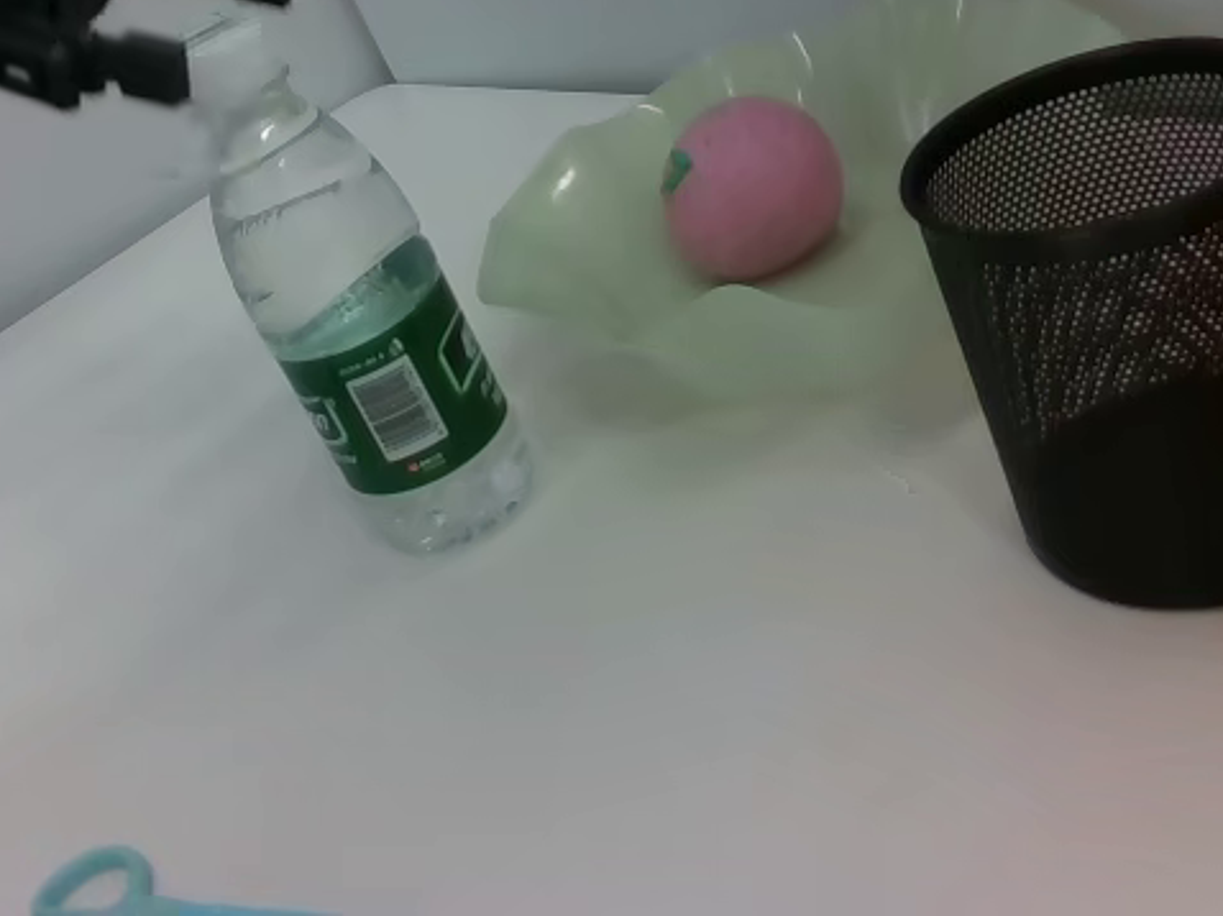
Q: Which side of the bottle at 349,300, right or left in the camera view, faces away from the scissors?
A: right
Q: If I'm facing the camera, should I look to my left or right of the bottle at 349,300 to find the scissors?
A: right
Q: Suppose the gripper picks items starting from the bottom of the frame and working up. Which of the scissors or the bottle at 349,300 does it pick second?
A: the bottle
